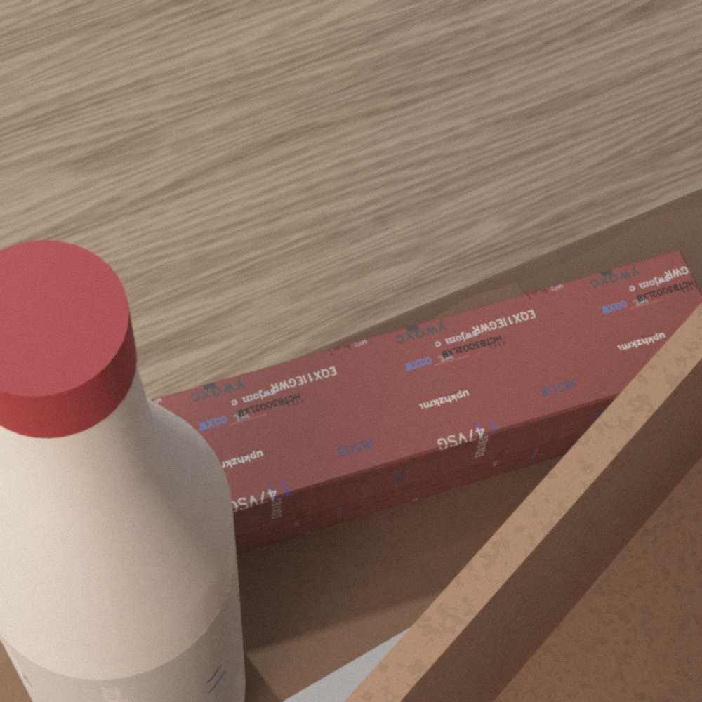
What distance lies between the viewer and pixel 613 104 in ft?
5.052

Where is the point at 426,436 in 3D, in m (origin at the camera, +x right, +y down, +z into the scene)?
(0.022, 0.025, 0.477)

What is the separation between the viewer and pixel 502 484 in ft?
1.677

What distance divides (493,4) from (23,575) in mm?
1337

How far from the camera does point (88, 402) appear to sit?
272 millimetres

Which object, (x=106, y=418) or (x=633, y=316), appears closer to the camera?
(x=106, y=418)

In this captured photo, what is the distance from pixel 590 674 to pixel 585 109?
1115 mm

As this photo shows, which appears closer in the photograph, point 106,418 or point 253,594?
point 106,418

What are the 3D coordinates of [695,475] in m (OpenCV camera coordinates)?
(0.110, 0.040, 0.511)

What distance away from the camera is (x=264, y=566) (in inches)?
19.52

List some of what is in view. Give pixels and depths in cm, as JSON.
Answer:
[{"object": "bottle", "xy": [104, 503], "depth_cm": 30.9}]

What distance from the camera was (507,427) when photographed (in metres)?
0.479

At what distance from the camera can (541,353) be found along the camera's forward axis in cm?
49.1

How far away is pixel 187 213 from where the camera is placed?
1.465 meters

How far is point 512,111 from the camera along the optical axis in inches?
60.28

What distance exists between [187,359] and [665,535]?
92.9 centimetres

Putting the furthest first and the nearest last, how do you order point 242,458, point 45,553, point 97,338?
point 242,458
point 45,553
point 97,338

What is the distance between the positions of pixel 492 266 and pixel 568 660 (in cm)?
98.7
